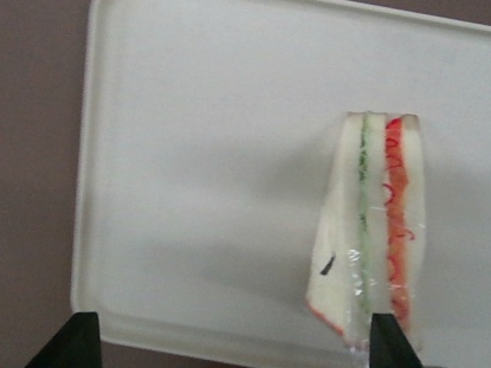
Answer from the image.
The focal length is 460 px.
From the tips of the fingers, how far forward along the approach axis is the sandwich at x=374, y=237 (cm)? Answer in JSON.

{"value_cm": 12.8}

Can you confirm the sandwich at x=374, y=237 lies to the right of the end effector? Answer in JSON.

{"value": true}

